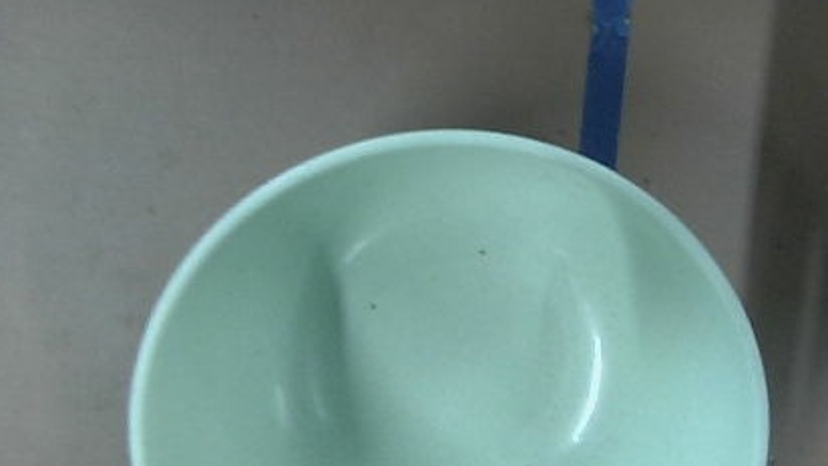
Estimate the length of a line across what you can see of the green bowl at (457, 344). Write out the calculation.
True size ≈ 13.3 cm
Opposite edges: (131, 400), (766, 400)
Apparent size = 766 - 131 = 635 px
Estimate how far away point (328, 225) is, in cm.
22.5
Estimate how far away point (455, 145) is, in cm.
18.7
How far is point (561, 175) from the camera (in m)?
0.20
